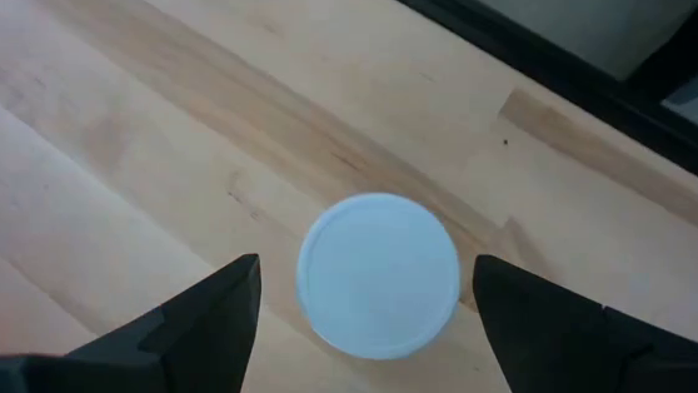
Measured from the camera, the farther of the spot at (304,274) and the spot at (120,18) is the spot at (120,18).
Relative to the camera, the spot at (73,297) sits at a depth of 150 mm.
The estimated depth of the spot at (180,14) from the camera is 181 mm.
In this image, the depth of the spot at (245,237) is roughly 160 mm.
